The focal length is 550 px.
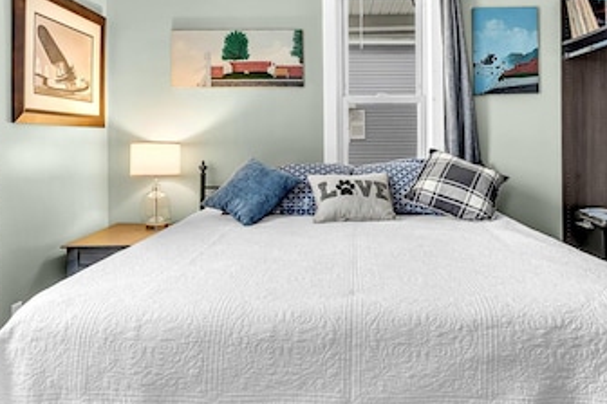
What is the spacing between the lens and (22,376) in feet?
4.94

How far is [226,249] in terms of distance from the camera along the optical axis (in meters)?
2.21

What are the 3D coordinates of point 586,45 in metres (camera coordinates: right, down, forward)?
(1.82, -1.00, 3.28)

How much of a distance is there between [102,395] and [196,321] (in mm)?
281

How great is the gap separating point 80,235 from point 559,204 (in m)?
3.02

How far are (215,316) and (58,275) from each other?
215 cm

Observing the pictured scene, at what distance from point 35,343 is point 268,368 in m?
0.58

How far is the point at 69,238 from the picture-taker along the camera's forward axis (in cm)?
340

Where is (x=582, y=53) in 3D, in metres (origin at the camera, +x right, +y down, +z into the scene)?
(1.77, -0.94, 3.23)

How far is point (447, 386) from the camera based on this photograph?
4.51ft

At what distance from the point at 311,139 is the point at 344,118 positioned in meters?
0.27

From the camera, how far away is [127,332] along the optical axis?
147 centimetres

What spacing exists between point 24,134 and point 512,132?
111 inches

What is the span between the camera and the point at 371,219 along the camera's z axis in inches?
113

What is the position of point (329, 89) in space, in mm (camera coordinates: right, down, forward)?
(184, -758, 3644)

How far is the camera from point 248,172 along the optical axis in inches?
124

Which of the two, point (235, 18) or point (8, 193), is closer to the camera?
point (8, 193)

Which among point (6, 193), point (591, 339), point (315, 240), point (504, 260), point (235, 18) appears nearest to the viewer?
point (591, 339)

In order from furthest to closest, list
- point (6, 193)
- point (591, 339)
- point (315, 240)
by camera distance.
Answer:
point (6, 193), point (315, 240), point (591, 339)

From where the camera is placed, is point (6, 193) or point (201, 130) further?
point (201, 130)

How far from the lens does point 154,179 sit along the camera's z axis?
3849 mm

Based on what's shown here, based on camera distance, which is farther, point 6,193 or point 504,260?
point 6,193

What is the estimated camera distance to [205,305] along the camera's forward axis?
1515 mm
